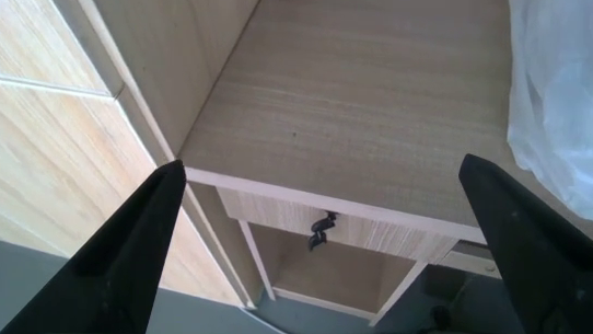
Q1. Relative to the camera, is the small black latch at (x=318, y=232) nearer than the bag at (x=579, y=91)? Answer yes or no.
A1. no

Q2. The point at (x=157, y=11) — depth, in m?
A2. 0.304 m

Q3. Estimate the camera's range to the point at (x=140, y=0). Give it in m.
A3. 0.282 m

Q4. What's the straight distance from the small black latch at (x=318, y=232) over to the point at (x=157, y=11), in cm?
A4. 27.2 cm

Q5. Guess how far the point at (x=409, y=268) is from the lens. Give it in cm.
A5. 55.8 cm

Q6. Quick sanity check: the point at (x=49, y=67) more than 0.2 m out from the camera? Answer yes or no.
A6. yes

